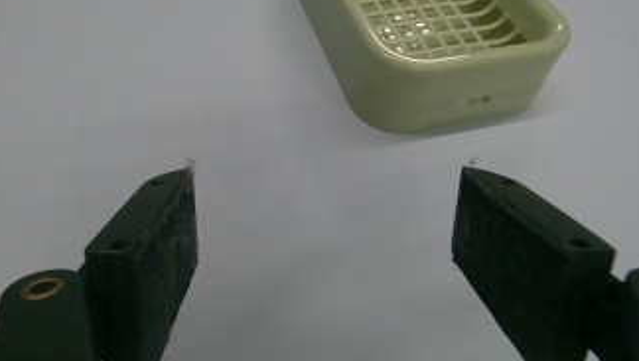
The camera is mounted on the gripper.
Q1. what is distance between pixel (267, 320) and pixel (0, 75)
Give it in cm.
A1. 15.8 cm

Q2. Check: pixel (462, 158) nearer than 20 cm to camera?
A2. yes

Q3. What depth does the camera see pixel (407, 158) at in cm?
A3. 17.0 cm

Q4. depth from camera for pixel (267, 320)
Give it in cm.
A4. 13.0 cm

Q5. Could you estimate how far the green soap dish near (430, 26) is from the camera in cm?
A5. 19.2 cm

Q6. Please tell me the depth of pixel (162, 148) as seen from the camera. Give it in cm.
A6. 16.1 cm

